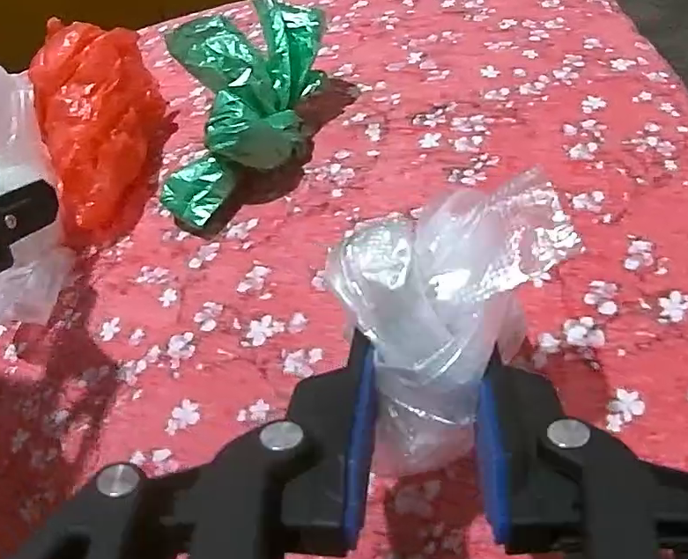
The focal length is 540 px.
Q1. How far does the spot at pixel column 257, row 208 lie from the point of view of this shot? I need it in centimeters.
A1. Depth: 21.9 cm.

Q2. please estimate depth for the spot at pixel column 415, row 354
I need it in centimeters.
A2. Its depth is about 10.3 cm.

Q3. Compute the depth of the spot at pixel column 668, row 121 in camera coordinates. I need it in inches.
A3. Its depth is about 7.6 in.

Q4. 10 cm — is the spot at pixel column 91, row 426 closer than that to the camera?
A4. no

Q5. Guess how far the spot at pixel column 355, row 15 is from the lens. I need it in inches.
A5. 12.4 in from the camera.

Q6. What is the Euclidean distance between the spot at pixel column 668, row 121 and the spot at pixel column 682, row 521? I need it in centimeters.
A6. My estimate is 19.0 cm.

